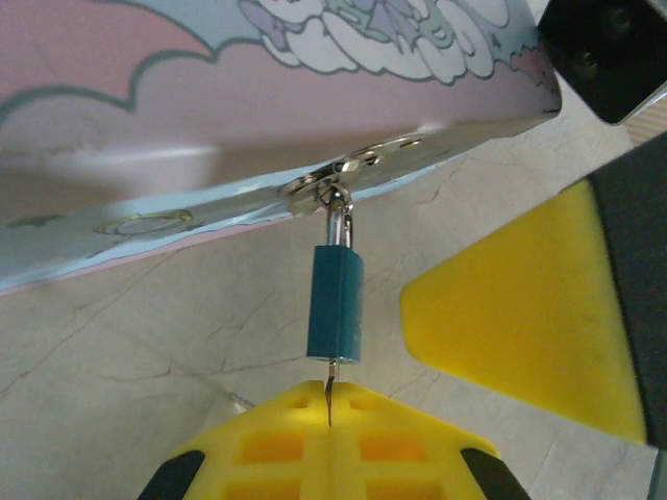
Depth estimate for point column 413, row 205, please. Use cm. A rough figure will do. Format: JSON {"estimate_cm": 19}
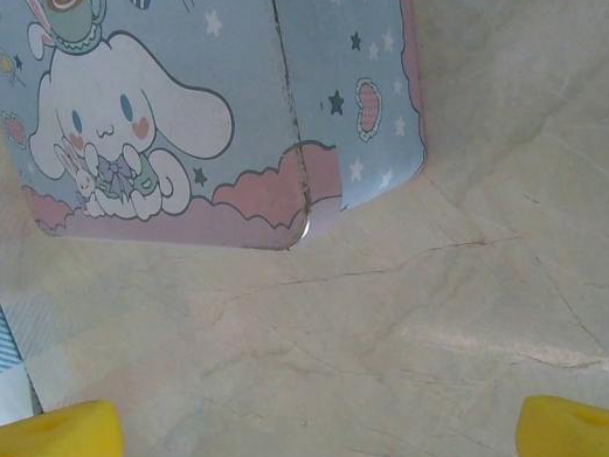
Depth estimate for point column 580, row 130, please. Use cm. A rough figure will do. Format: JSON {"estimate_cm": 14}
